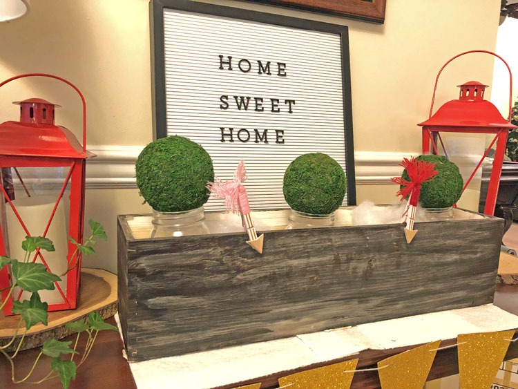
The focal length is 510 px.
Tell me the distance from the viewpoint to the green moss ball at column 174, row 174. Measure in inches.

About 27.5 in from the camera.

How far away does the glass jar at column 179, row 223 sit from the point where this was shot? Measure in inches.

I'd estimate 29.2 in.

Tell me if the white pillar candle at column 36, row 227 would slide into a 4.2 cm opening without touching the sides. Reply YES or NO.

NO

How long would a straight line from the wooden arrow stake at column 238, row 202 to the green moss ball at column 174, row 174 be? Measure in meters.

Somewhere around 0.097 m.

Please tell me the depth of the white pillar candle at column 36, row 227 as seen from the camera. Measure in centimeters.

77.0 cm from the camera.

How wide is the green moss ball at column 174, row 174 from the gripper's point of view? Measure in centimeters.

Close to 10.8 cm.

